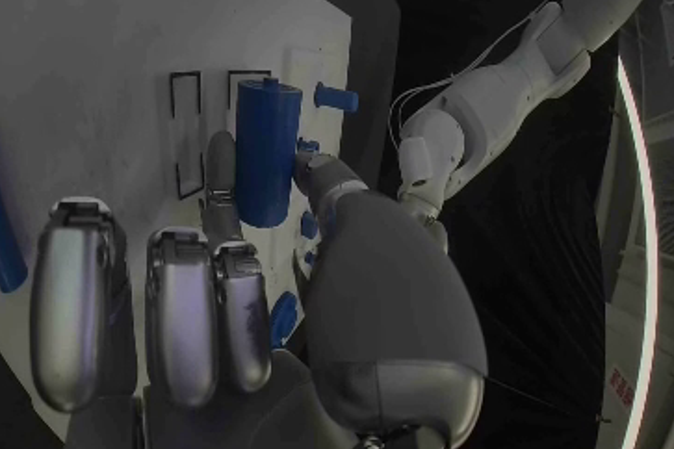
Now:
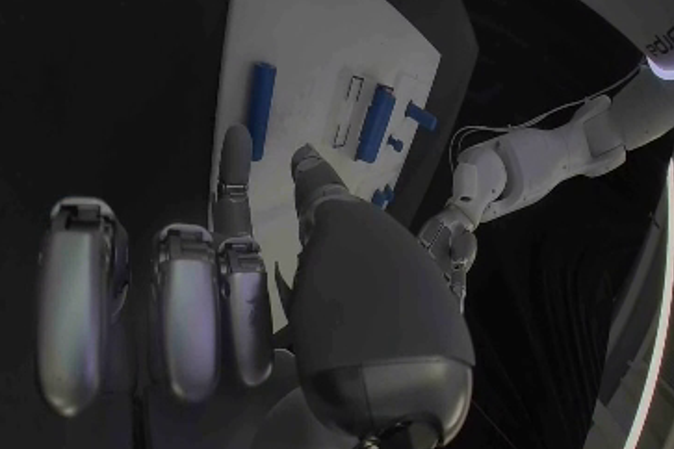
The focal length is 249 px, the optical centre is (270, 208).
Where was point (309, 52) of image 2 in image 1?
[77, 72]
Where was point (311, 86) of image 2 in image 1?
[103, 122]
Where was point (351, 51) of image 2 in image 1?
[175, 37]
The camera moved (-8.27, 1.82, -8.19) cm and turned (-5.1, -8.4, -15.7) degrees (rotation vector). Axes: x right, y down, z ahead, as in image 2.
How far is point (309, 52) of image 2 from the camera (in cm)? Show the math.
Match in image 1: (77, 72)
Lens distortion: too large to triangulate
Depth by eye ~ 16.9 cm
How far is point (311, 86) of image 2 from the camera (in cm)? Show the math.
Match in image 1: (103, 122)
Lens distortion: too large to triangulate
Depth by eye ~ 18.6 cm
